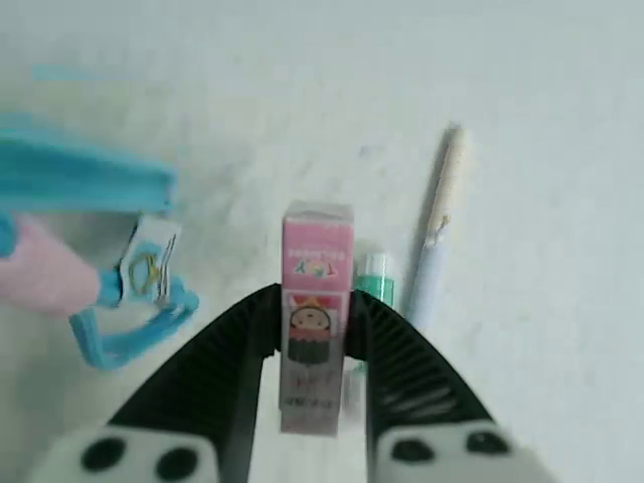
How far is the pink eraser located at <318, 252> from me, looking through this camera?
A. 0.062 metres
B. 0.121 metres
B
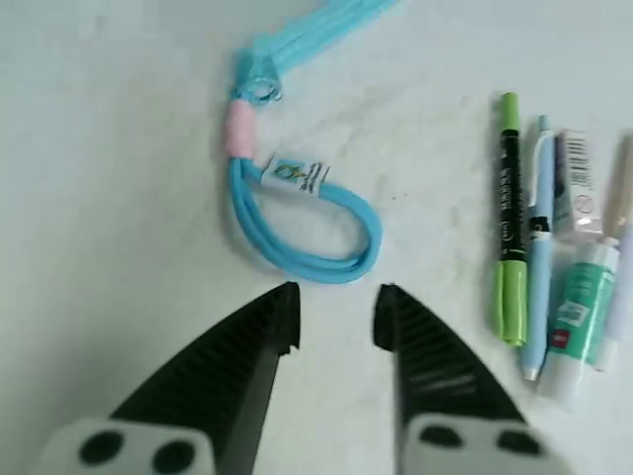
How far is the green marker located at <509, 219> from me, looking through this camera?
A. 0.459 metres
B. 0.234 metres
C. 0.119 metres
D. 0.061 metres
B
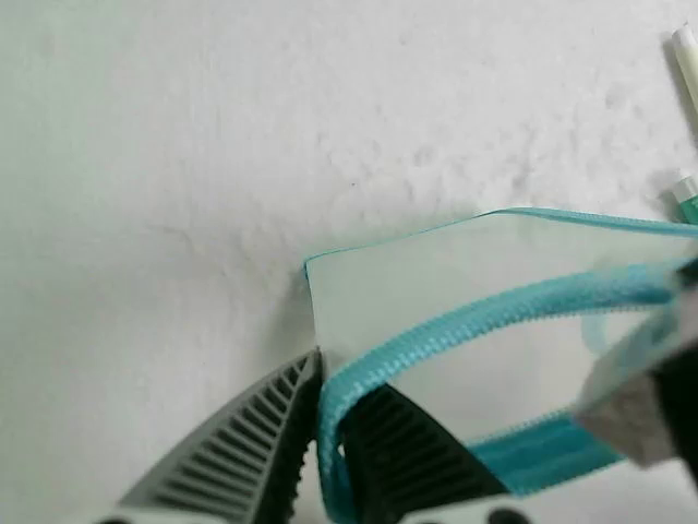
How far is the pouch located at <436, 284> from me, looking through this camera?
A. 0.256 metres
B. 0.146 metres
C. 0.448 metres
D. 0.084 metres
A
